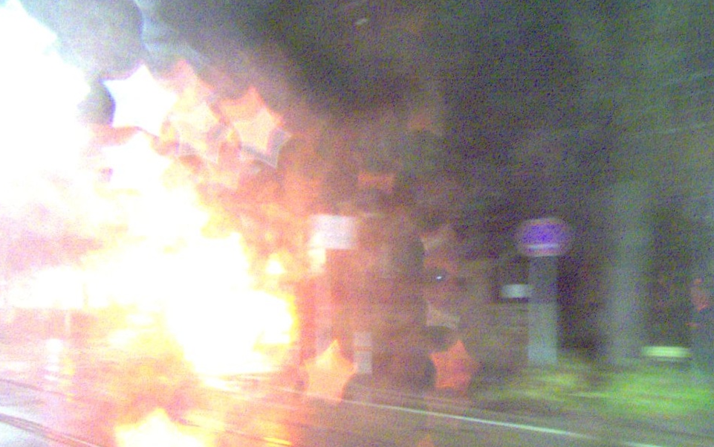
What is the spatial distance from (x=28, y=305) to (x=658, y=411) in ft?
279

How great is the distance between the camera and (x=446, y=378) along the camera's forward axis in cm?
1563

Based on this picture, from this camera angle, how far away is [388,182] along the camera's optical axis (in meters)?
29.9

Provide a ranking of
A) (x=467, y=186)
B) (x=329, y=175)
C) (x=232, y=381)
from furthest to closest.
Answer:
(x=329, y=175)
(x=467, y=186)
(x=232, y=381)

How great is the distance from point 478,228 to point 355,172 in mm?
13366

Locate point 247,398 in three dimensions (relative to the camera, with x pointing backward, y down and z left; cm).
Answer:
(-1277, 287, 183)

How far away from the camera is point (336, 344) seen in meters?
19.8

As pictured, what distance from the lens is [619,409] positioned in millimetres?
9536

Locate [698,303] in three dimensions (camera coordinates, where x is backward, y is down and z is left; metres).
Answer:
(-13.12, 1.42, -6.40)

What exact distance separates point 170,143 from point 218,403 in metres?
30.7

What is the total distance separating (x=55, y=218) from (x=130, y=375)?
41853 millimetres

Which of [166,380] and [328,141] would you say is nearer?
[166,380]

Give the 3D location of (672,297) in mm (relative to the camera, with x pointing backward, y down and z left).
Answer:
(-13151, 1322, -5893)

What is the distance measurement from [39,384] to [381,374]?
6792 millimetres

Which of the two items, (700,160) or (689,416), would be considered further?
(700,160)

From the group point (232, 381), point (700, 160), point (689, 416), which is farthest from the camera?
point (700, 160)

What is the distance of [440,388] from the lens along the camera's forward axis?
1414cm

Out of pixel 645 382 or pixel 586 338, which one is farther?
pixel 586 338

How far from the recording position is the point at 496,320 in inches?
675

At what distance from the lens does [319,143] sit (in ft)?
110

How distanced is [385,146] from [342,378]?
627 inches

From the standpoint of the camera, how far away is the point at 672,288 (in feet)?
43.1

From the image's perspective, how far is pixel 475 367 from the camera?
17.3 metres
